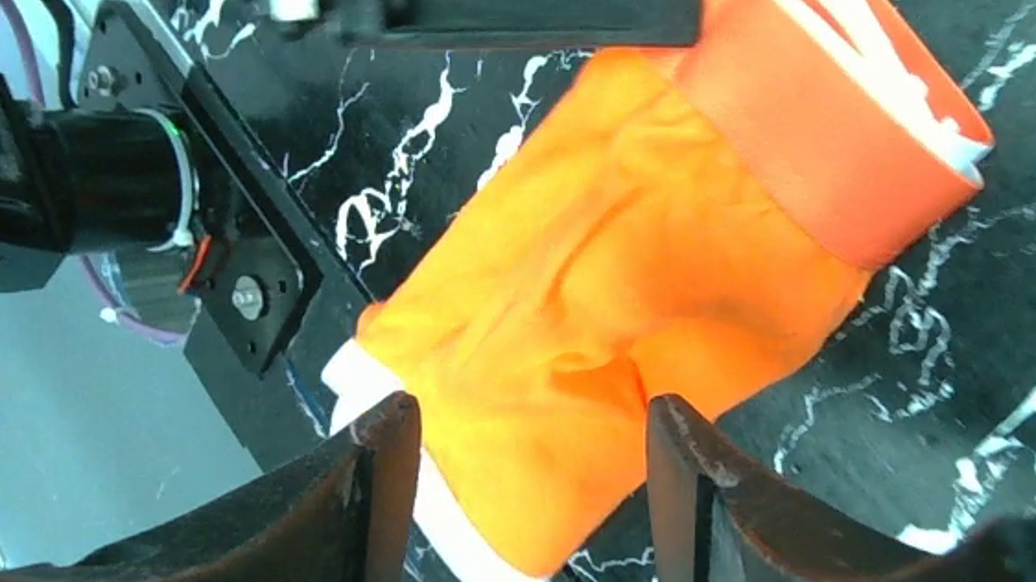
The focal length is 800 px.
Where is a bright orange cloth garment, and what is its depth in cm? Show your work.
Position in the image: (653, 266)
Edges: (526, 143), (769, 383)
Size in pixels = sqrt((769 - 526)**2 + (383 - 143)**2) = 342 px
Real size ~ 9.1 cm
Depth = focal length * real size / size in pixels = 800 * 9.1 / 342 = 21.3 cm
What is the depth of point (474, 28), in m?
0.177
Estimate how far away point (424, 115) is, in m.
0.282
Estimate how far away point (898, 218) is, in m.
0.173
